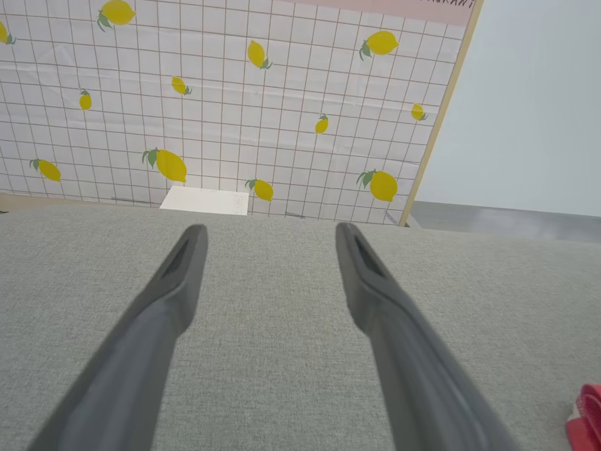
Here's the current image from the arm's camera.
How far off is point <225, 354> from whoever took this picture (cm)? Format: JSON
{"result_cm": 22.2}

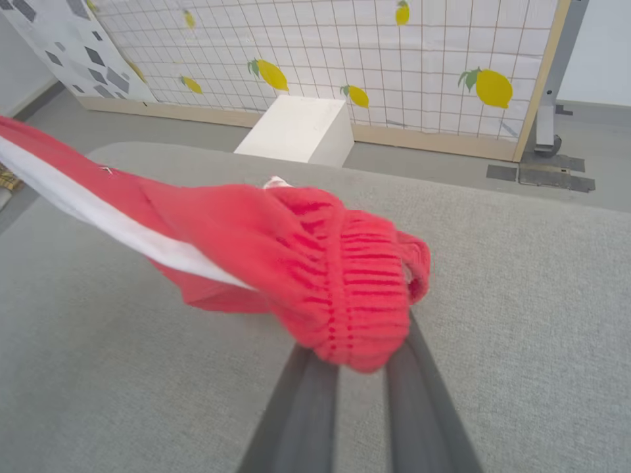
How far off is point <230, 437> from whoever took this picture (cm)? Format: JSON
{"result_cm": 26.5}

